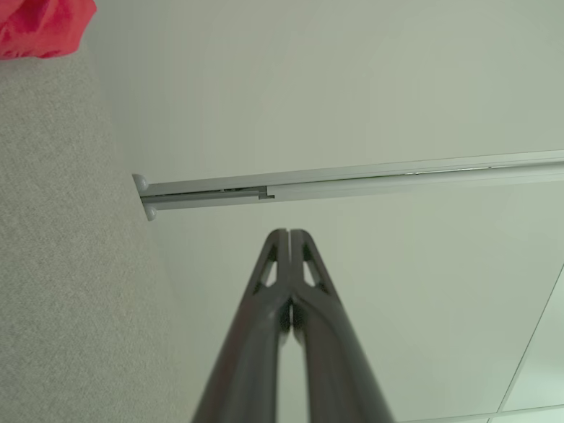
camera-to-point <217, 307> minus camera-to-point <381, 3>, in inches?
=> Roughly 14 inches.
What is the distance between the camera and the garment at <1, 4>, in inches?
=> Roughly 6 inches.
What's farther from the viewpoint: point <510, 387> or point <502, 69>?
=> I think point <510, 387>.
